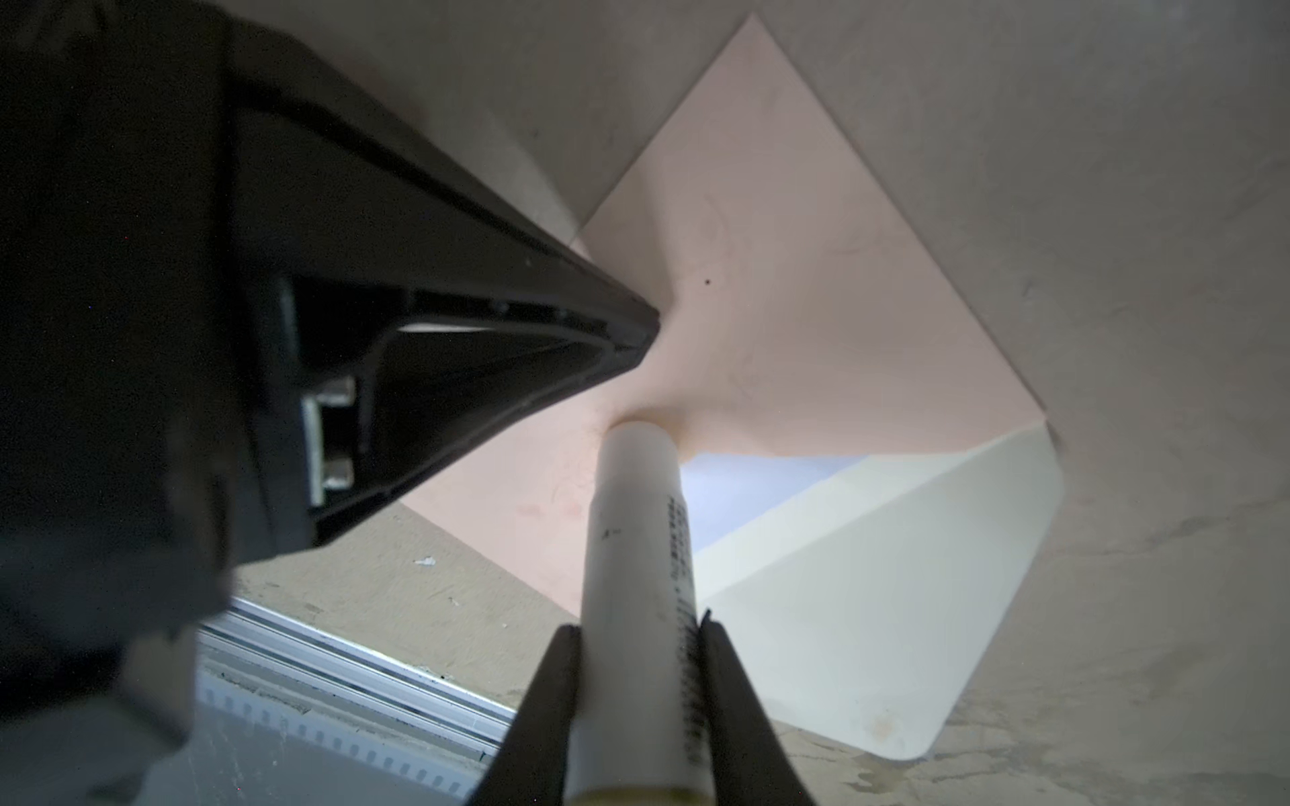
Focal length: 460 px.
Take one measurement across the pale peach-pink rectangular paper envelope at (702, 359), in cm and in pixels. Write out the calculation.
Actual size ~ 16.3 cm
Opposite edges: (458, 537), (900, 216)
Size in the image = sqrt((900 - 458)**2 + (537 - 216)**2) = 546 px
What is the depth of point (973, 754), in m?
0.198
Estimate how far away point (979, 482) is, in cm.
12.6
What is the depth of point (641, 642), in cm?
8.0
